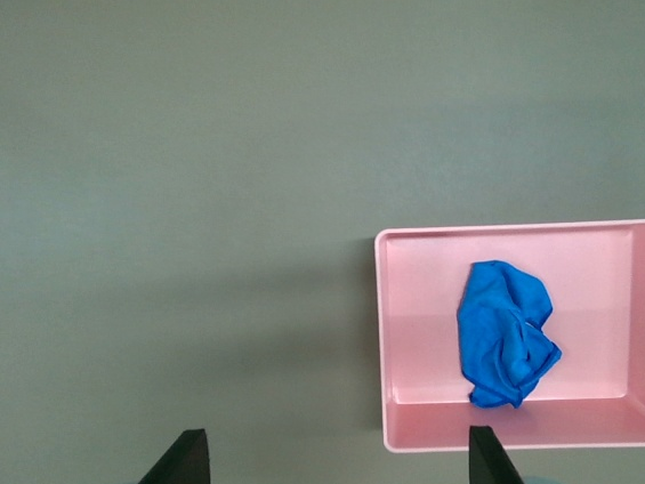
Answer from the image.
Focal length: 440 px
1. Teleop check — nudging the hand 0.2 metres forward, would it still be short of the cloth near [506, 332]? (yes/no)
yes
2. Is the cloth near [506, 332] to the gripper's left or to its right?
right
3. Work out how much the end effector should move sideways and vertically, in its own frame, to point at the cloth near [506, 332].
0.174 metres to the right, 0.048 metres down
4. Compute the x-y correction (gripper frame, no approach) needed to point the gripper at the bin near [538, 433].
0.200 metres to the right, 0.150 metres down
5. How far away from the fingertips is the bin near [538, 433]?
about 0.391 metres
